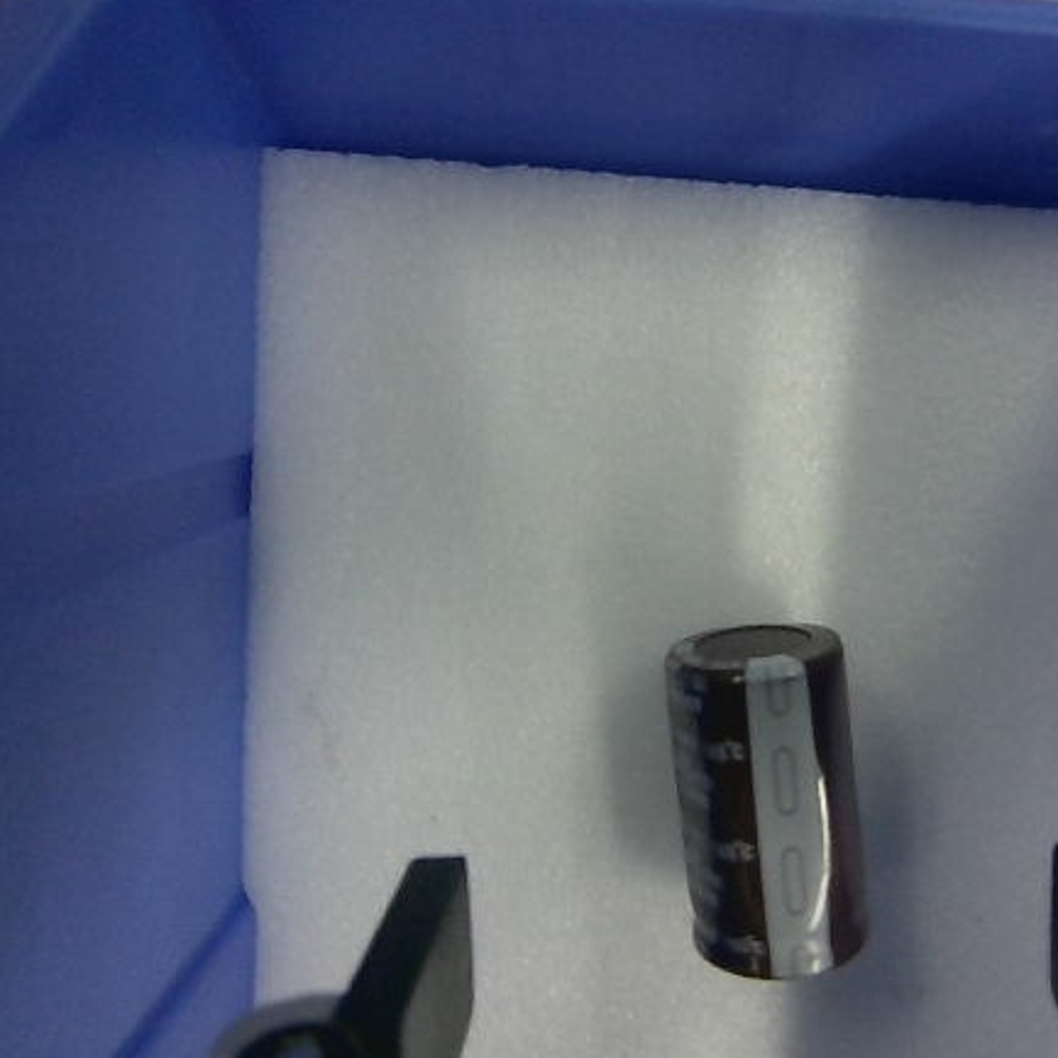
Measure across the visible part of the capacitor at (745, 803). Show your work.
Real size ≈ 2.9 cm
Opposite edges: (681, 810), (854, 793)
Apparent size = √((854 - 681)² + (810 - 793)²) = 174 px
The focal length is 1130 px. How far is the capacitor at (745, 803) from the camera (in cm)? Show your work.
Depth = focal length · real size / apparent size = 1130 · 2.9 / 174 = 18.8 cm
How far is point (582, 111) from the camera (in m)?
0.184
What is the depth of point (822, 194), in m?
0.201
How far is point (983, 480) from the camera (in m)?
0.206
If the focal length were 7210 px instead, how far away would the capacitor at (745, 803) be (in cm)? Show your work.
Depth = focal length · real size / apparent size = 7210 · 2.9 / 174 = 120.2 cm
